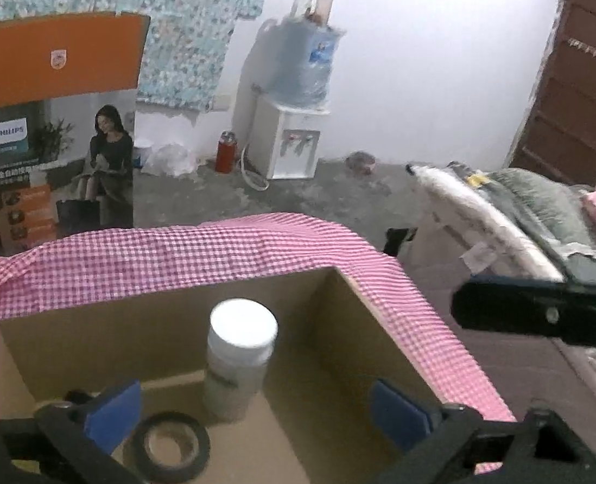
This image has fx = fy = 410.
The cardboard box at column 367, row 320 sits 34.7 centimeters from the camera.
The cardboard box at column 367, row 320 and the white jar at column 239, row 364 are 12.0 centimeters apart.
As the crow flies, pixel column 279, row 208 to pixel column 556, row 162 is 227.9 centimeters.
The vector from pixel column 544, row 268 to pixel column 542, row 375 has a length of 18.9 centimeters.
